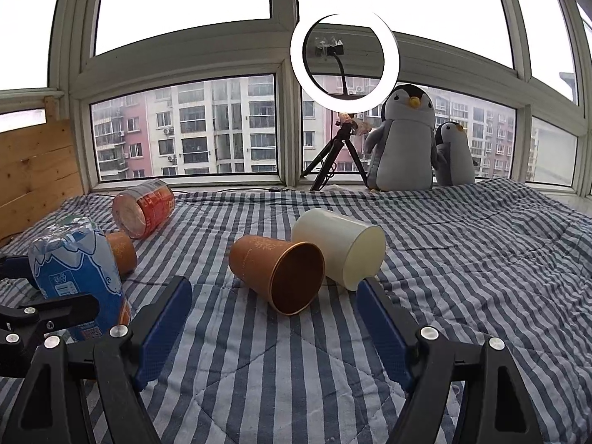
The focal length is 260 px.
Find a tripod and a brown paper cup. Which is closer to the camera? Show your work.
Tripod: at (330, 149), depth ≈ 56.3 cm
Brown paper cup: at (287, 272), depth ≈ 26.5 cm
Depths: 26.5 < 56.3
Answer: brown paper cup
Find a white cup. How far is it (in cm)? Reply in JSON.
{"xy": [351, 245], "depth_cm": 23.2}
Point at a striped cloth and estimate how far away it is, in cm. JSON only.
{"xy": [333, 392], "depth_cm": 14.5}
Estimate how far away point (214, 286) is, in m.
0.27
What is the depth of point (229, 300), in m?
0.25
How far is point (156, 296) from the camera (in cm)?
25.4
